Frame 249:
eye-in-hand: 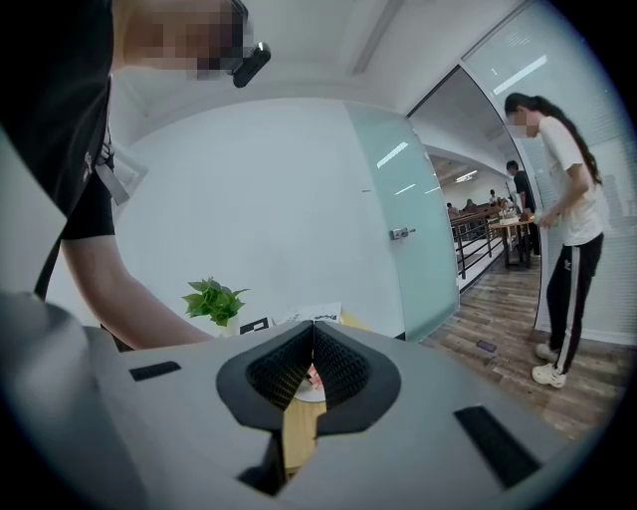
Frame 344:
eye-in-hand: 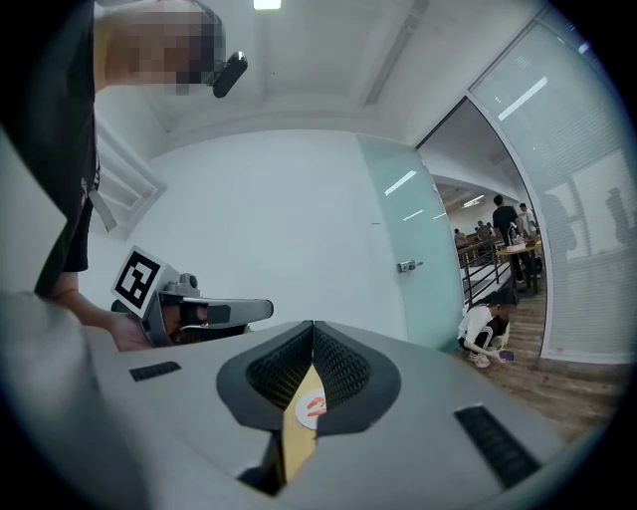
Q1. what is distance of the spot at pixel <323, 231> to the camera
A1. ~113.2 centimeters

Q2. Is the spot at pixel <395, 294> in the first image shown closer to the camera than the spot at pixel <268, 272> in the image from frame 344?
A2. no

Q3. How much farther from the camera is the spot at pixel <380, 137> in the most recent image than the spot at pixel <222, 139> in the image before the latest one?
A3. 46.3 centimeters

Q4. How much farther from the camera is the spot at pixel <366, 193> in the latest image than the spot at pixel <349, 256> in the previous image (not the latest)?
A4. 16.9 centimeters

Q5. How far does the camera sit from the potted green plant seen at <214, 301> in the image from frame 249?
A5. ~49.1 centimeters

